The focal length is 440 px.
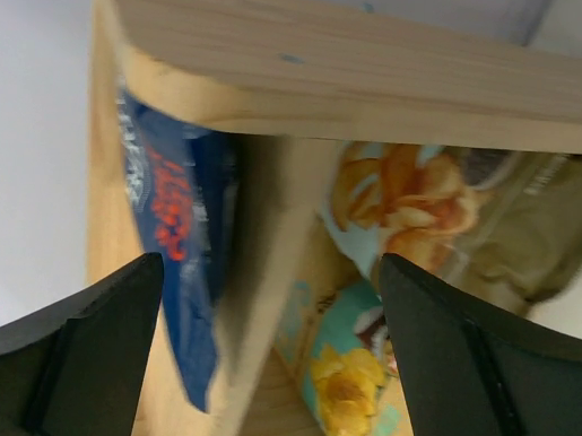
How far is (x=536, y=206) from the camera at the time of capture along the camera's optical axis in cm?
24.3

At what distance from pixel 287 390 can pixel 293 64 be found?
416 mm

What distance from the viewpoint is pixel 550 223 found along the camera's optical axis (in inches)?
9.50

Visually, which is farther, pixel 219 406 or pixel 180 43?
pixel 219 406

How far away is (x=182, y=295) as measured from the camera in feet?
0.634

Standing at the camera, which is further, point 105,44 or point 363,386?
point 363,386

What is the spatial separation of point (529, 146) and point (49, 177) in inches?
15.70

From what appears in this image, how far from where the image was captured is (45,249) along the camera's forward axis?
45.1cm

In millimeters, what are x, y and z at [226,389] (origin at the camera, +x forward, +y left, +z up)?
(220, 32, -85)

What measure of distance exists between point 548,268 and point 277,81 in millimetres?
198

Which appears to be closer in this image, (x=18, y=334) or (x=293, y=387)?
(x=18, y=334)

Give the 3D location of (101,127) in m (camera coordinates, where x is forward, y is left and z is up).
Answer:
(0.308, 0.135, 0.065)

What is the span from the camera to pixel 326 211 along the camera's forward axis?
341 millimetres

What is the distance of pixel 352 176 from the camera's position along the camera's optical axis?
32.2cm

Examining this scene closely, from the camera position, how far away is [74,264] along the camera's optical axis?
0.474 metres

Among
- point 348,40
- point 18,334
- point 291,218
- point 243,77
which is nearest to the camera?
point 18,334

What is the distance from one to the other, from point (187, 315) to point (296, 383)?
30.8cm

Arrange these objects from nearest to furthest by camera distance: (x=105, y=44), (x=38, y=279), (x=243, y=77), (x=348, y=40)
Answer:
(x=243, y=77) → (x=348, y=40) → (x=105, y=44) → (x=38, y=279)

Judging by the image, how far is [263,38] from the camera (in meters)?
0.177

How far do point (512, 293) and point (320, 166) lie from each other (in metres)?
0.173

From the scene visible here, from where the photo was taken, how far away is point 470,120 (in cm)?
16.8

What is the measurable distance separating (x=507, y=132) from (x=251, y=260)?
11.7 centimetres

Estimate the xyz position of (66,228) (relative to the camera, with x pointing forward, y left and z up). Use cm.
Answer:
(44.7, 23.2, -1.1)
